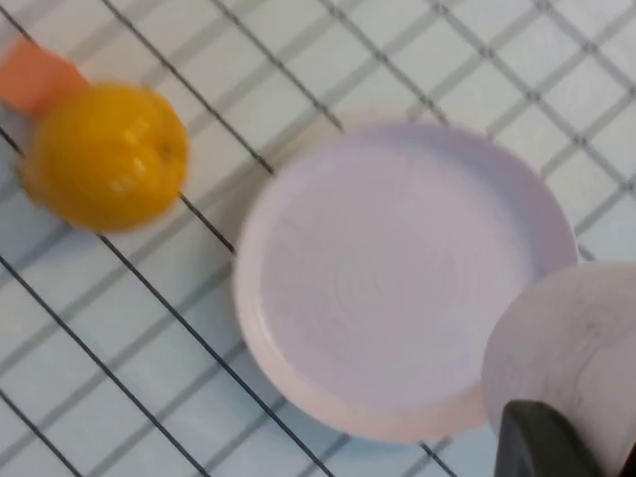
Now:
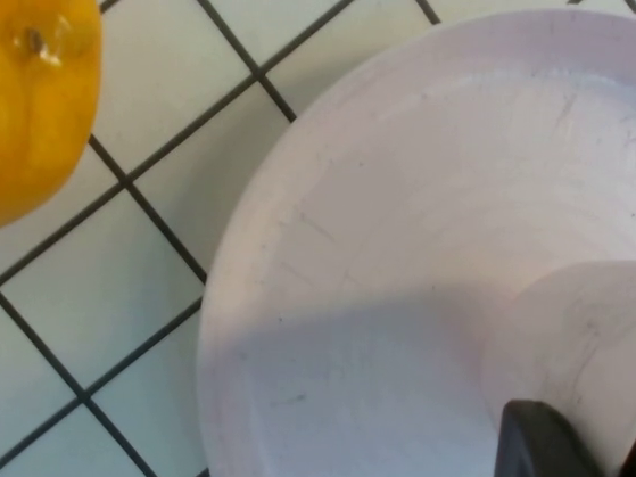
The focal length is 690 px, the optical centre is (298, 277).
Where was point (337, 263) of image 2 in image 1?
[300, 244]
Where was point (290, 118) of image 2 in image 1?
[273, 177]
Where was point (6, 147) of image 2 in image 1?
[159, 191]
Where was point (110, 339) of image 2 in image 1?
[191, 290]
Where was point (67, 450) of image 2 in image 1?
[171, 347]
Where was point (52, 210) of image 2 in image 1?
[160, 227]
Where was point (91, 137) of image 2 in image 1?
[177, 191]
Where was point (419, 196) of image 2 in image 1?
[338, 209]
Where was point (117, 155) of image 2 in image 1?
[190, 199]
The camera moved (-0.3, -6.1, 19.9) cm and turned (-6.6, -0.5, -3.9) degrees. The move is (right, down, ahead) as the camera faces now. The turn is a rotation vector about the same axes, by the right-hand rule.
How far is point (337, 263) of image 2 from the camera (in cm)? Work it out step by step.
Match in image 1: (300, 244)
Lens distortion: small
With the camera's turn undone = (300, 244) rotated by (6.6, 0.5, 3.9) degrees = (311, 164)
Disparity in y = 164 - 263 = -99 px
Pixels from centre = 164 - 277 = -113 px
Depth = (focal length * move down - pixels from centre * move ahead) / disparity = (690 * (-6.1) - (-113) * 19.9) / (-99) = (-4209 - (-2248.7)) / (-99) = -1960.3 / (-99) = 19.8 cm
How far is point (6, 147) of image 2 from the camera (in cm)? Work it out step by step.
Match in image 1: (159, 191)
Lens distortion: small
With the camera's turn undone = (159, 191) rotated by (6.6, 0.5, 3.9) degrees = (171, 100)
Disparity in x = 171 - 6 = 165 px
Pixels from centre = 171 - 298 = -127 px
Depth = (focal length * move right - pixels from centre * move ahead) / disparity = (690 * (-0.3) - (-127) * 19.9) / 165 = (-207 - (-2527.3)) / 165 = 2320.3 / 165 = 14.1 cm
